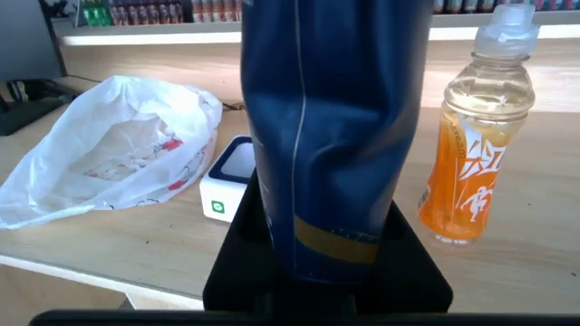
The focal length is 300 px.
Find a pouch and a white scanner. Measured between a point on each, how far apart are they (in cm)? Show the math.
Pouch: at (335, 118), depth ≈ 4.9 cm
White scanner: at (230, 177), depth ≈ 36.9 cm
Offset across the image ≈ 8.2 cm
Depth offset = 36.9 - 4.9 = 32.0 cm
Straight-line distance = √(offset across the image² + depth offset²) = √(8.2² + 32.0²) = 33.0 cm
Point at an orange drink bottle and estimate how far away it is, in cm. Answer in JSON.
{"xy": [476, 144], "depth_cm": 24.9}
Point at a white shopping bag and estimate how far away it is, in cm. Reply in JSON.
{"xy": [108, 155], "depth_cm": 54.8}
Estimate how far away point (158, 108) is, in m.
0.595
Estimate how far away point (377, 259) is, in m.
0.074
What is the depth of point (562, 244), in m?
0.333
